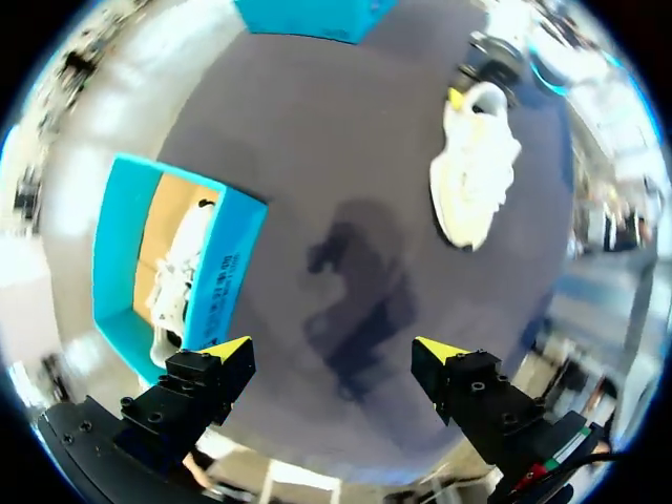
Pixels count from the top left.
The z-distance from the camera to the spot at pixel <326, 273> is 35.1 cm.
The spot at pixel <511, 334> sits 34.2 cm from the camera.
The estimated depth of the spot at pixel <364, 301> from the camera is 35.2 cm.
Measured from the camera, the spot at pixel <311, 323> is 35.9 cm away.
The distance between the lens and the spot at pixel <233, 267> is 30.5 cm.
